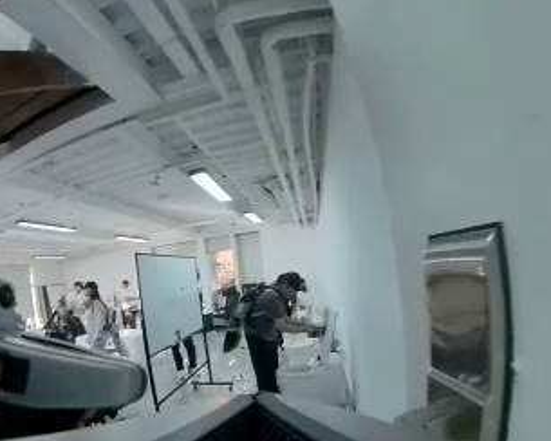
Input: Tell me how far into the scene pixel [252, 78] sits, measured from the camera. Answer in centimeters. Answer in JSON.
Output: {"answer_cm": 150.3}
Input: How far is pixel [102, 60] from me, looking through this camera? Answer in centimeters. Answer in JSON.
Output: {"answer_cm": 123.6}
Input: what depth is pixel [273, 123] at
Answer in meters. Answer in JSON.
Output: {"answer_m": 2.039}
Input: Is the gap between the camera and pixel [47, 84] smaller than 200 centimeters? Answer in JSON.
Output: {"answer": true}
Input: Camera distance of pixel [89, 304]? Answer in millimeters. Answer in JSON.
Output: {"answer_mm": 2633}
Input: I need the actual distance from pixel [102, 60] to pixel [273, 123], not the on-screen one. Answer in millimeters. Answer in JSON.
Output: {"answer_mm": 1213}
